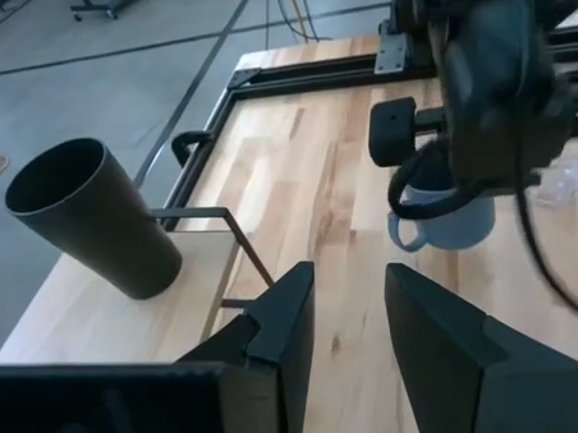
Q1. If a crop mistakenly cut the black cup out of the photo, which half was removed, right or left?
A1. Left

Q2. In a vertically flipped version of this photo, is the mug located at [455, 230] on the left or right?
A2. Right

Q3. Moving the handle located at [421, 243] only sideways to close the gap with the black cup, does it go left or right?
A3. Left

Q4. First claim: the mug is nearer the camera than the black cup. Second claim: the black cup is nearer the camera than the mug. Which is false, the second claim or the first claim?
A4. The first claim

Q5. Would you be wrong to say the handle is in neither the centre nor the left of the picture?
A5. No

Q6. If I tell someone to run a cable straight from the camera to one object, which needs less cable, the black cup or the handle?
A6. The black cup

